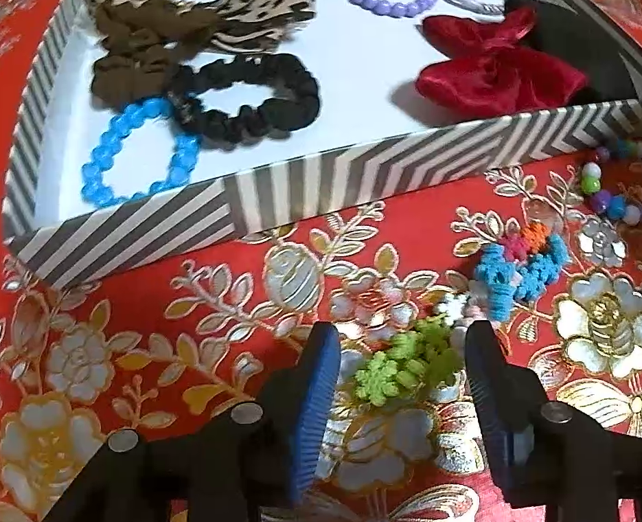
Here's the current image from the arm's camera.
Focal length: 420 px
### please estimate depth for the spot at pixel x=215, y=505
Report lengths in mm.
60 mm

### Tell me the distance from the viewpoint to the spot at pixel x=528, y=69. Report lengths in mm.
171 mm

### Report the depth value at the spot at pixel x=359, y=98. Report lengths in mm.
187 mm

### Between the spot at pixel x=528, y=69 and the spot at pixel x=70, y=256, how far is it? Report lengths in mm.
210 mm

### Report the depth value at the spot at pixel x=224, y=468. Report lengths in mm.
69 mm

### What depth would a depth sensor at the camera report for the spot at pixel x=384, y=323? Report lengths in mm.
140 mm

